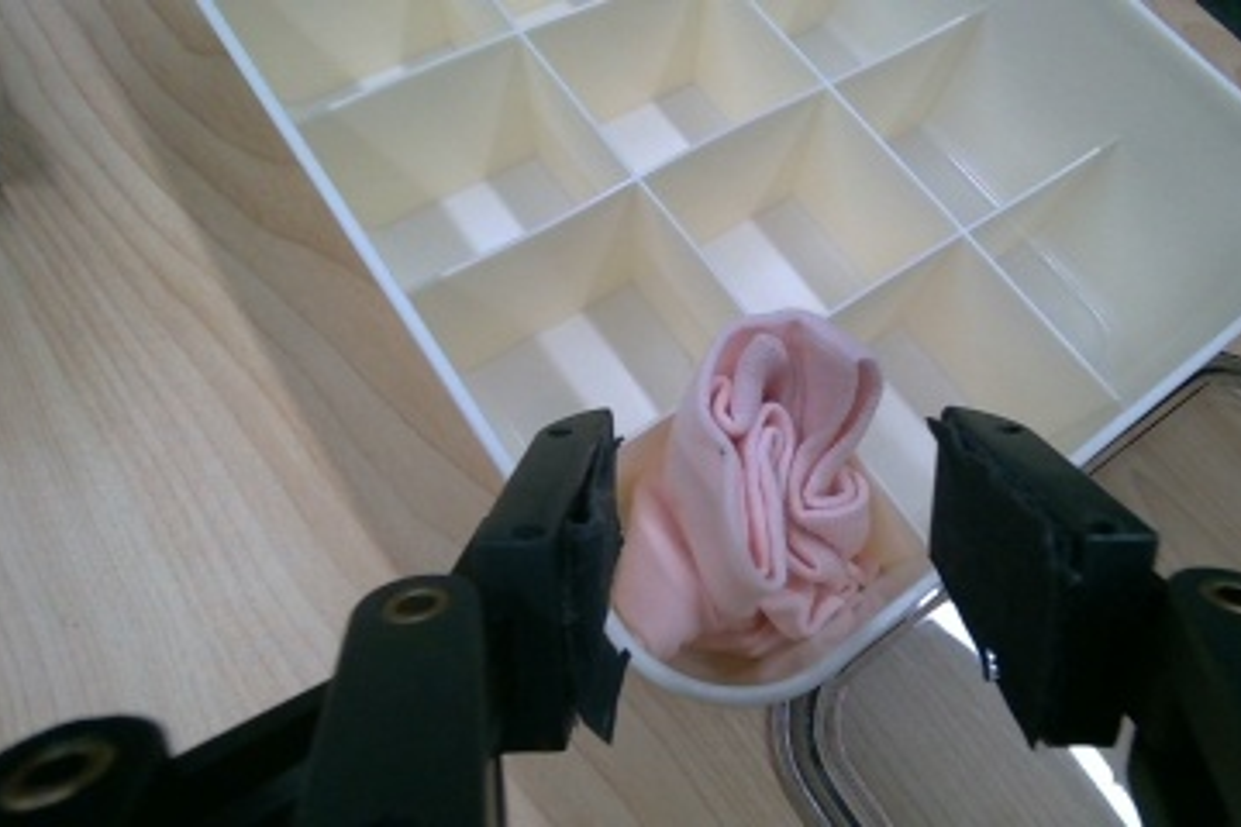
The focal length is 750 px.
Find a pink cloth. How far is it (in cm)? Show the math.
Pixel: (746, 570)
Endpoints: (741, 652), (754, 318)
Apparent span = sqrt((754 - 741)^2 + (652 - 318)^2) = 334 px
Physical span: about 6.9 cm
Depth = focal length * physical span / apparent span = 750 * 6.9 / 334 = 15.5 cm
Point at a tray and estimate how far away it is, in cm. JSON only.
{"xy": [980, 177], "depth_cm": 26.0}
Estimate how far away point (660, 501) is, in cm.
16.2
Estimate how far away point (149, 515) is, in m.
0.193
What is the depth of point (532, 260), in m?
0.190
